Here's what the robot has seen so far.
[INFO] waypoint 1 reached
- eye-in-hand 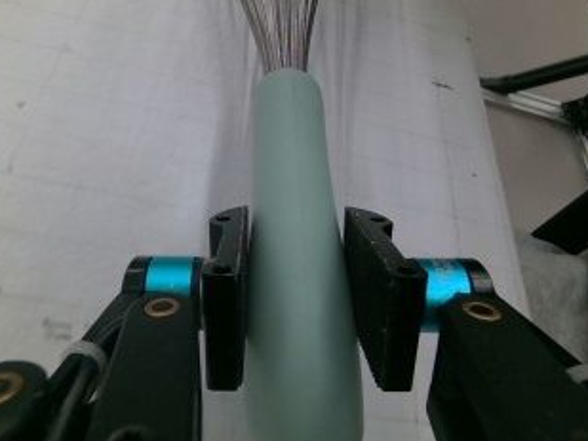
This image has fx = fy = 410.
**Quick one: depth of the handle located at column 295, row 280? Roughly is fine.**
81 mm

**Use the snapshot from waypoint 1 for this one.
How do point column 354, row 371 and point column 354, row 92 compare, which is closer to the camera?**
point column 354, row 371

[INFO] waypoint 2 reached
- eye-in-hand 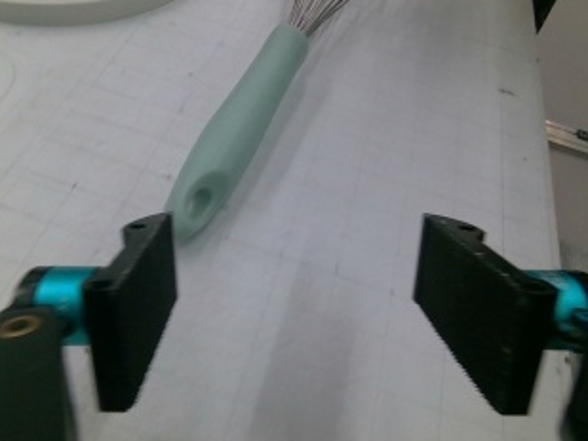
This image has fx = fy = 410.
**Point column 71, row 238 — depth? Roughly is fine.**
160 mm

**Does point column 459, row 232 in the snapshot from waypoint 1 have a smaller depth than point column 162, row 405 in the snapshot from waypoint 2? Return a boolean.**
false

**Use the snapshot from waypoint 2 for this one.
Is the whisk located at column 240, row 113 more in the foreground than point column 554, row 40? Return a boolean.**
true

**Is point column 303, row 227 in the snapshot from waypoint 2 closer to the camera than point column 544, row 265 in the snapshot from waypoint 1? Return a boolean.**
true

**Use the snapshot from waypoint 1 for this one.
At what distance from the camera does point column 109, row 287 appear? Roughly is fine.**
121 mm

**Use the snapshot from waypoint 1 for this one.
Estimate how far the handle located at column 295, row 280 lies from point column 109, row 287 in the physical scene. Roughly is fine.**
70 mm

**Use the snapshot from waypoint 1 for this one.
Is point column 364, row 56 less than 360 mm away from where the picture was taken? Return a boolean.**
true

